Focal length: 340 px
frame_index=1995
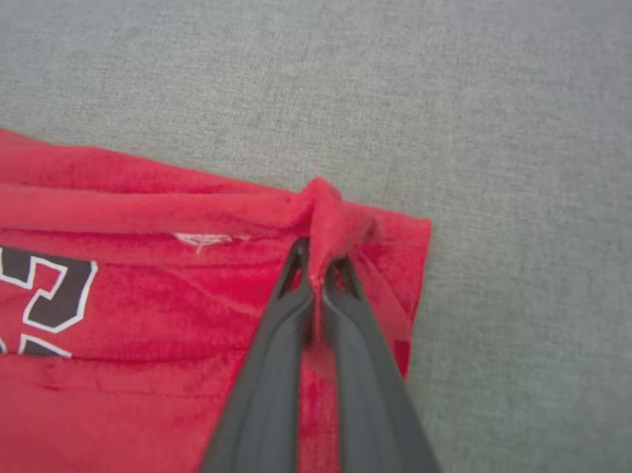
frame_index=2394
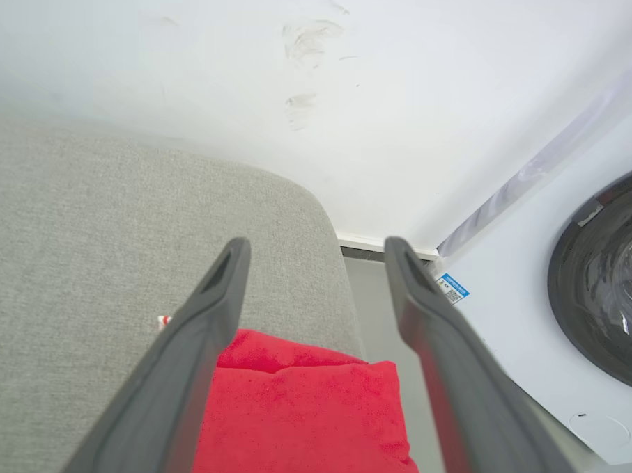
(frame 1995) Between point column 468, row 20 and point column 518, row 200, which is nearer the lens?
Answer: point column 518, row 200
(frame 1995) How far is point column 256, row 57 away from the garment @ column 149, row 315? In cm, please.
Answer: about 13.7 cm
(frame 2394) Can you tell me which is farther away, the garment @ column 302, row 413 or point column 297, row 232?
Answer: point column 297, row 232
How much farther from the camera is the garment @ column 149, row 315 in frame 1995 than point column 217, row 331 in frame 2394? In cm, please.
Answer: 6.8 cm
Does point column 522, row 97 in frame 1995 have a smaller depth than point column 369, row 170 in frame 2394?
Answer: yes
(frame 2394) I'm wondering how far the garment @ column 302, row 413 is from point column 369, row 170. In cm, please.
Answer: about 50.9 cm
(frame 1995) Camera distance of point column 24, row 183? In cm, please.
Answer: about 16.8 cm
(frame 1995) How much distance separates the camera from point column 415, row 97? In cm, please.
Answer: about 15.9 cm
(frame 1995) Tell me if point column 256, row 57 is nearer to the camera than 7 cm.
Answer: no
